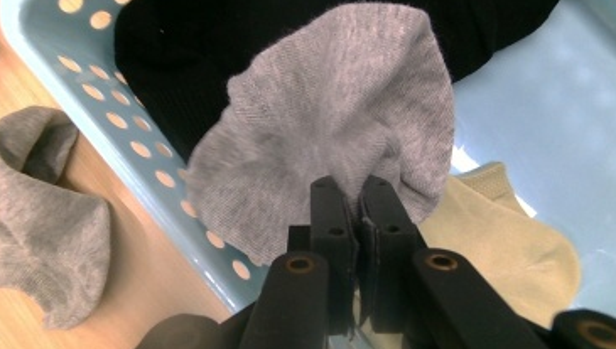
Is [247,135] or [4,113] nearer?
[247,135]

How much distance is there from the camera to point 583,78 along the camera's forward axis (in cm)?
17.9

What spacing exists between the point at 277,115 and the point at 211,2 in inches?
3.52

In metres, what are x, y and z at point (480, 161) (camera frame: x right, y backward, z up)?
(0.089, -0.188, 0.007)

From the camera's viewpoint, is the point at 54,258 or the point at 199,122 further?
the point at 54,258

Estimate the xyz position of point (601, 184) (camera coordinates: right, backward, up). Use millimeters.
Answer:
(147, -180, -5)

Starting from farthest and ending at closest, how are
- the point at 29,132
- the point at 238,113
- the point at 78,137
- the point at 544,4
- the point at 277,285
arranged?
1. the point at 78,137
2. the point at 29,132
3. the point at 544,4
4. the point at 238,113
5. the point at 277,285

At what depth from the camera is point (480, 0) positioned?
166 millimetres

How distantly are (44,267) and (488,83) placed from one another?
26.5 centimetres

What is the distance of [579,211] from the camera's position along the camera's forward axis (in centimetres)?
18.2

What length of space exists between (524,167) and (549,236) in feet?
0.119

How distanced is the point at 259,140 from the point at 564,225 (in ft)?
0.526

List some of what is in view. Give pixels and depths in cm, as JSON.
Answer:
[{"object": "beige sock", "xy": [500, 241], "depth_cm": 18.0}, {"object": "grey sock", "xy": [338, 134], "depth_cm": 11.9}, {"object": "blue basket", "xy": [85, 91], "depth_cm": 13.9}, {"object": "black sock", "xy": [237, 32], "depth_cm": 19.4}]

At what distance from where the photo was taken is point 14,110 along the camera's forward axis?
0.230m

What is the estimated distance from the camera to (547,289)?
17.7 centimetres

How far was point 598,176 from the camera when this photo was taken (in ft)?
0.590

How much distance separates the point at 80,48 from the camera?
158mm

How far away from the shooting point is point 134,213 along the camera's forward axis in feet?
0.718
